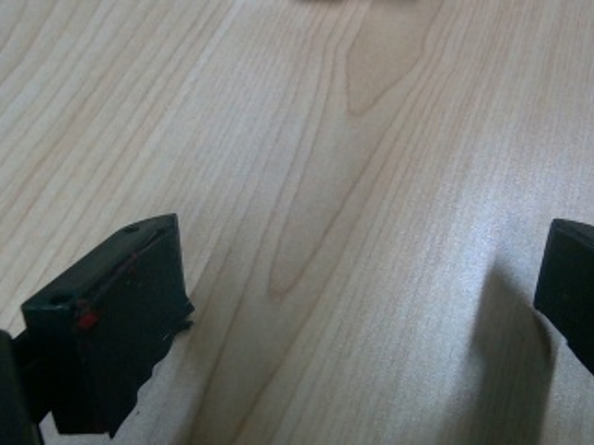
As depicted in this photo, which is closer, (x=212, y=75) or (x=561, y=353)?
(x=561, y=353)

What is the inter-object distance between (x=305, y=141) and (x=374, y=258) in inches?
1.58

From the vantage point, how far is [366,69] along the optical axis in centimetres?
12.7

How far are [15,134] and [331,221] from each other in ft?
0.32

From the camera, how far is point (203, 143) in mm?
119

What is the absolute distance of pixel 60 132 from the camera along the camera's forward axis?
12.4cm

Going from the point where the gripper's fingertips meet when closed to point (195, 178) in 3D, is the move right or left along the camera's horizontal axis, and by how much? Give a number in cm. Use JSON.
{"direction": "left", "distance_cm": 4.6}

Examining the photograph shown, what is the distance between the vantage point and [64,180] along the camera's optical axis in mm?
117

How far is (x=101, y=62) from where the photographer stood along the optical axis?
0.13 m

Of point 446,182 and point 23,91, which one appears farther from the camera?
point 23,91

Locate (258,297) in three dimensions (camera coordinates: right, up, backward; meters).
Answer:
(-0.009, -0.019, -0.101)

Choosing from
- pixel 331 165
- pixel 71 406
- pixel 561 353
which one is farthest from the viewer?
pixel 331 165

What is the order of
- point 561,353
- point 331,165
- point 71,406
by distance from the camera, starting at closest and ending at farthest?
point 71,406, point 561,353, point 331,165

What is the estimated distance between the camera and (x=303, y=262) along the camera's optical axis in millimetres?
104

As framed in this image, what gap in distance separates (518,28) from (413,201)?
0.08m

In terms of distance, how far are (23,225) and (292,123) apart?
3.12 inches

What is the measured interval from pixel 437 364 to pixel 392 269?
2.5 centimetres

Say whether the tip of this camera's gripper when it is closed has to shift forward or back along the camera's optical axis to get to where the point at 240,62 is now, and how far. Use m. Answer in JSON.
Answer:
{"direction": "forward", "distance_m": 0.019}

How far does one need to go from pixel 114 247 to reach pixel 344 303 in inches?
2.09

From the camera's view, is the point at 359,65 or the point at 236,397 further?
the point at 359,65

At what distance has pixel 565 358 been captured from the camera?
91 millimetres

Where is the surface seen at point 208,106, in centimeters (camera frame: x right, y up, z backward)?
(-2.7, 3.5, -12.4)

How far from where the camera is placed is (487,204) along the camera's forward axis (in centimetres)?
10.7

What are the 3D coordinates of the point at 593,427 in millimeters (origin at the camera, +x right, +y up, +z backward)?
(66, -46, -85)

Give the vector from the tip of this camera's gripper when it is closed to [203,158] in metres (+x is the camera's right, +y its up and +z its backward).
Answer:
(-0.044, 0.025, -0.006)

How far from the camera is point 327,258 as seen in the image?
0.10m

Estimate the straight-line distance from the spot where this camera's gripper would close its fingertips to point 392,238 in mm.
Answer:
11
